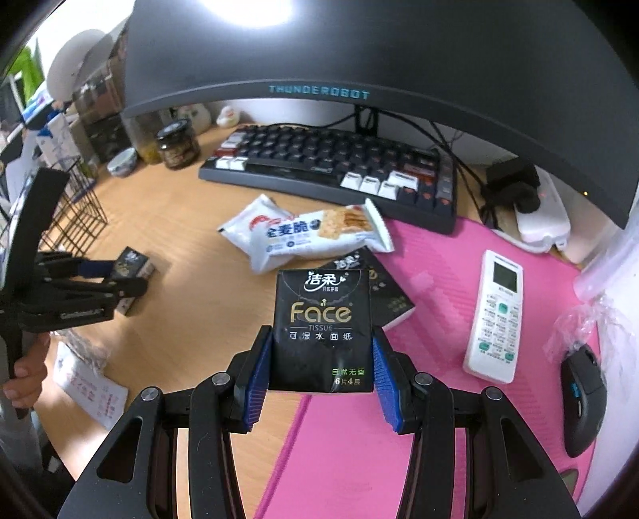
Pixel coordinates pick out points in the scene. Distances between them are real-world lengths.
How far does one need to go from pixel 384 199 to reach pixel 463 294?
0.367ft

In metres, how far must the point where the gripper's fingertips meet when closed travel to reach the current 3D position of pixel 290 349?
0.03

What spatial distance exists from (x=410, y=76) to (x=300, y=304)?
14.8cm

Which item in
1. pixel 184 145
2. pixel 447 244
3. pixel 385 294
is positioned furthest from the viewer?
pixel 184 145

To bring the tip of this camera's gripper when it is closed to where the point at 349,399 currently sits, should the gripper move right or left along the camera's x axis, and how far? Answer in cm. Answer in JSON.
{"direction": "right", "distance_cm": 1.9}

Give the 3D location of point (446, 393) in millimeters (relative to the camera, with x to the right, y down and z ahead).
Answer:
(42, 41, 66)

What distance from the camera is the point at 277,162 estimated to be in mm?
253

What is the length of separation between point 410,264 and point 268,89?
0.18m

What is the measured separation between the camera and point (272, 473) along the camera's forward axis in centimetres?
11.9

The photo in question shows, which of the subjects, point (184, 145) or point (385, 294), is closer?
point (385, 294)

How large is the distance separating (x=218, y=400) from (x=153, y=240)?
0.795 feet

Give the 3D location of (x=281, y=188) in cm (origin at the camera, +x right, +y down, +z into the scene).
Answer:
(-4.0, -8.6, 25.3)

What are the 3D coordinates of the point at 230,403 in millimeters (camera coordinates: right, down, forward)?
(-29, 44, 69)

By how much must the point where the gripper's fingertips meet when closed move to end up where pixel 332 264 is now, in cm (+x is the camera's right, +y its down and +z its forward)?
(0.9, -4.0, 4.8)

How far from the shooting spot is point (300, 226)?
196 millimetres

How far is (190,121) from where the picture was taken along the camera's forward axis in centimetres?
28.7

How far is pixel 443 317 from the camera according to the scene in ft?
0.57

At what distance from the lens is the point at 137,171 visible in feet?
1.11

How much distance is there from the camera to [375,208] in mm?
225

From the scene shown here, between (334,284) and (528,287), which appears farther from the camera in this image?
(528,287)

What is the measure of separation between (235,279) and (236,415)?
0.495 ft

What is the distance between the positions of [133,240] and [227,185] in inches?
5.49

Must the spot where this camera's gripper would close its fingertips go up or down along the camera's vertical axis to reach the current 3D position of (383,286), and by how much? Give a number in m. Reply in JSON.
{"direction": "up", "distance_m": 0.025}

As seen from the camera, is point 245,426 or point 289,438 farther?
point 289,438

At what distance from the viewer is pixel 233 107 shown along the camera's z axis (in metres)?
0.37

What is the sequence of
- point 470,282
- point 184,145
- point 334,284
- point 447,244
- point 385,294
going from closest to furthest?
point 334,284, point 385,294, point 470,282, point 447,244, point 184,145

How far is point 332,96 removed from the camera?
0.440 feet
